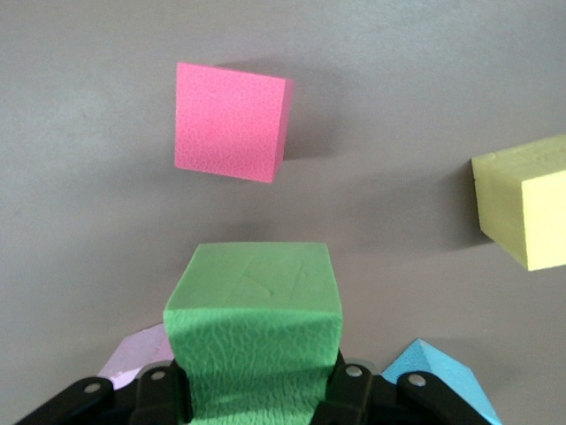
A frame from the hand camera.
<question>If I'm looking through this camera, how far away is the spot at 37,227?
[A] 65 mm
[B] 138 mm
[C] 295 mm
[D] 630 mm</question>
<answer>[C]</answer>
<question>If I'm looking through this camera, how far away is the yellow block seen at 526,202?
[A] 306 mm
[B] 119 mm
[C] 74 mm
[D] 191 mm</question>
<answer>[D]</answer>
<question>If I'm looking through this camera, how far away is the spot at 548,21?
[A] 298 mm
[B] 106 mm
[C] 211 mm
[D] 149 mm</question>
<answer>[C]</answer>
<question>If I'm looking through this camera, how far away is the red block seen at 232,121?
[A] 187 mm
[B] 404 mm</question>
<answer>[A]</answer>
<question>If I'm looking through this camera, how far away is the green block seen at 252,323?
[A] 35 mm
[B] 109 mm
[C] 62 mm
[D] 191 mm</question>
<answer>[B]</answer>
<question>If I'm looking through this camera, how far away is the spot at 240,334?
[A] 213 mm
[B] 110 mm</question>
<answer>[B]</answer>
